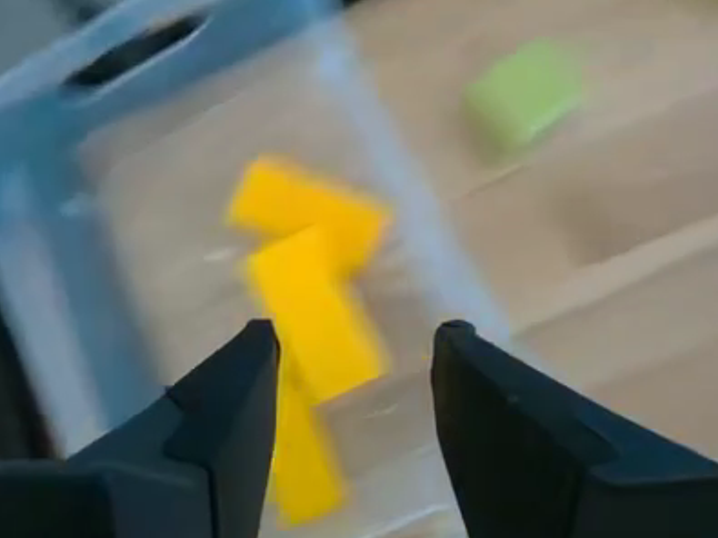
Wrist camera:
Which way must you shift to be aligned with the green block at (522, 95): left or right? right
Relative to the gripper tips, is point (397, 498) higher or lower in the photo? lower
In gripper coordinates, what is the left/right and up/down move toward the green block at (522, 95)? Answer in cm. right by 7.4 centimetres / up by 3.6 centimetres
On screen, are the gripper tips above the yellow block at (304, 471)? yes
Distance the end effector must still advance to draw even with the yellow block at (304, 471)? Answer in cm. 8.9 centimetres
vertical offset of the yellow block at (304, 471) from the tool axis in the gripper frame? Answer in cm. down by 10.1 centimetres
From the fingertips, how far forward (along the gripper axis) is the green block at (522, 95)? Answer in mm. 129 millimetres
